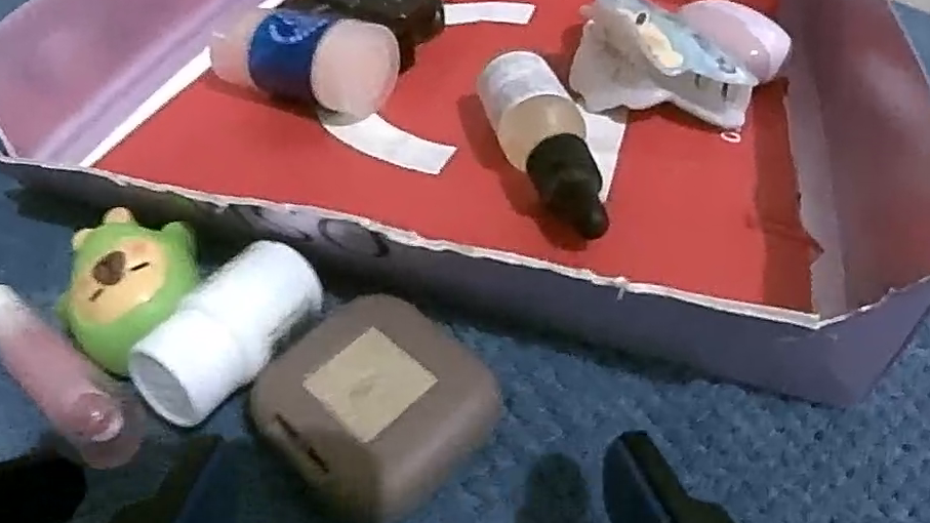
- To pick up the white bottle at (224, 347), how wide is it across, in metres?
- Approximately 0.024 m.
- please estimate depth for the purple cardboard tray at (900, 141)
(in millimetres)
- Estimated at 131 mm.
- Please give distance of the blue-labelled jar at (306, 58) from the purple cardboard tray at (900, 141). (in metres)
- My estimate is 0.197 m.
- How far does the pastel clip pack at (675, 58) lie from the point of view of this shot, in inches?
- Looks like 7.9 in.
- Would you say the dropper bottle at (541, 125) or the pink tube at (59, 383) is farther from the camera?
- The dropper bottle is further away.
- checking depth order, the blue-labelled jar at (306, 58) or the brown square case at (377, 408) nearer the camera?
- The brown square case, it seems.
